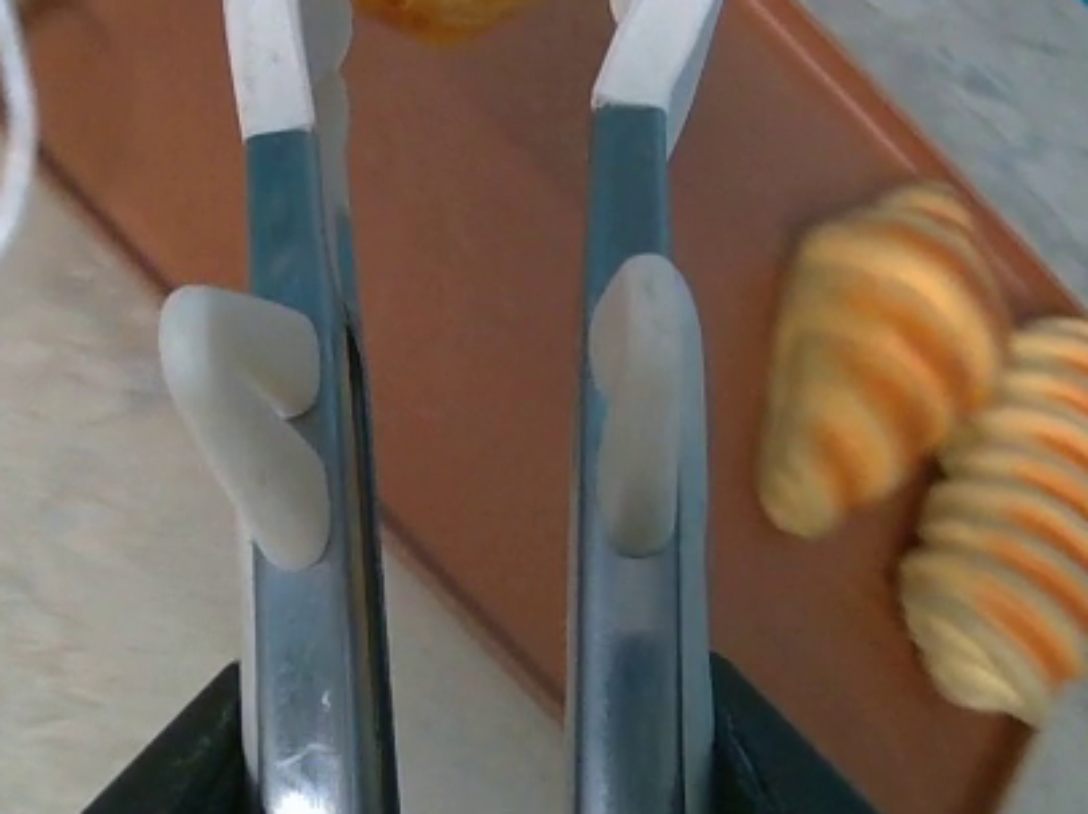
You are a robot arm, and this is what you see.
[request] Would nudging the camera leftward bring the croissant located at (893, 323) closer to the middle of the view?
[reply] no
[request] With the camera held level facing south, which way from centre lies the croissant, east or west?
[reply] west
